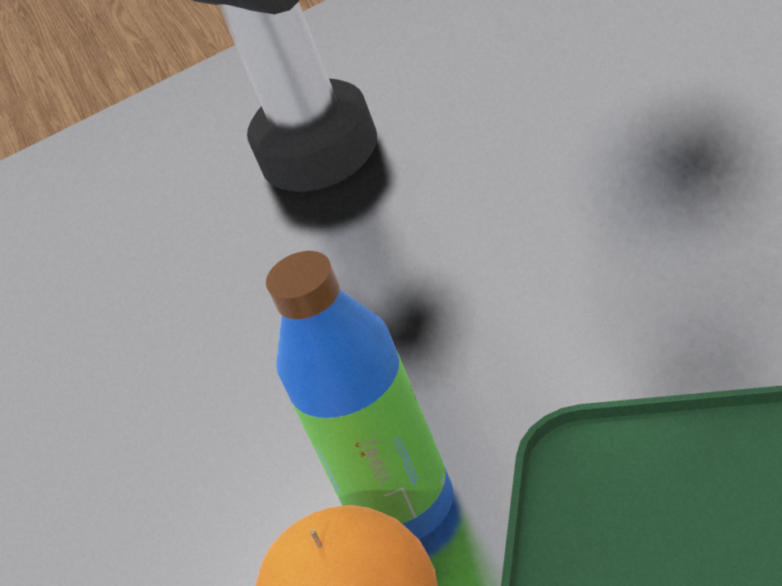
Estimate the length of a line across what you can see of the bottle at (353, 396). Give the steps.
Actual span: about 5.3 cm
Edges: (301, 419), (406, 374)
Apparent span = sqrt((406 - 301)^2 + (419 - 374)^2) = 114 px
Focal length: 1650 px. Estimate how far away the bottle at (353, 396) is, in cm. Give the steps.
Distance = focal length * actual span / apparent span = 1650 * 5.3 / 114 = 76.7 cm
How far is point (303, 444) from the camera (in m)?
0.873
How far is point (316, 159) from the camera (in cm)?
101.3
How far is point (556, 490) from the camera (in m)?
0.795
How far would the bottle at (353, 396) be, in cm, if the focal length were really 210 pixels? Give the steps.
Distance = focal length * actual span / apparent span = 210 * 5.3 / 114 = 9.8 cm
